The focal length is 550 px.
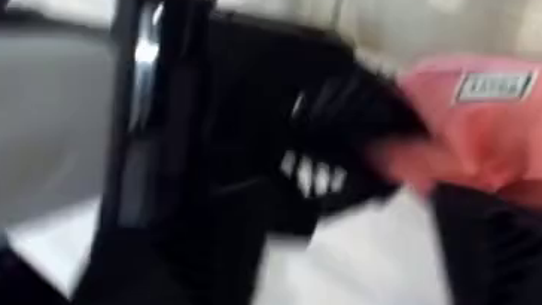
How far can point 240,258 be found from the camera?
5.58 inches

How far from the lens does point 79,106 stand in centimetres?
16.5

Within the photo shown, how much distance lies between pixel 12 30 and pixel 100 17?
1.168 ft

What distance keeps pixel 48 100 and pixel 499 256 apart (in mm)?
125

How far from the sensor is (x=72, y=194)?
0.570 feet

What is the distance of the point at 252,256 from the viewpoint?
143 mm

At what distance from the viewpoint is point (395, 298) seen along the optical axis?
1.103 feet

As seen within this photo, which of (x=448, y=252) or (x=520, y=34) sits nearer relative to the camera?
(x=448, y=252)

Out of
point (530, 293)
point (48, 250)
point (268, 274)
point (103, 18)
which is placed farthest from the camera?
point (48, 250)

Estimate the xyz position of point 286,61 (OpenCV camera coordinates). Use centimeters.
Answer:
(0.6, -3.2, 19.1)

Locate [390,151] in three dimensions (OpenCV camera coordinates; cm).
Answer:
(4.9, -0.1, 22.0)

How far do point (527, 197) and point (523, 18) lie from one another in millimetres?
99

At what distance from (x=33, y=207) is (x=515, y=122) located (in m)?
0.178

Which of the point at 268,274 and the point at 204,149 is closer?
the point at 204,149

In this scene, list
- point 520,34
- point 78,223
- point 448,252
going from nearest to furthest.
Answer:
1. point 448,252
2. point 520,34
3. point 78,223

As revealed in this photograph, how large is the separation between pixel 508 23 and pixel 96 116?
0.198 m

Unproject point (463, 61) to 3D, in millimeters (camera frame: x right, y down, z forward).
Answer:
(88, -42, 239)

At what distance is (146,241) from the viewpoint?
0.149m

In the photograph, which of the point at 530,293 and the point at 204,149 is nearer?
the point at 530,293

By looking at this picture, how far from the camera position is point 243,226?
0.154 m

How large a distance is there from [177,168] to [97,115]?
32mm

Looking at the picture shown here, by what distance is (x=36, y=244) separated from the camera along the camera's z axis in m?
0.652

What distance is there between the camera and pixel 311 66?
0.192 meters
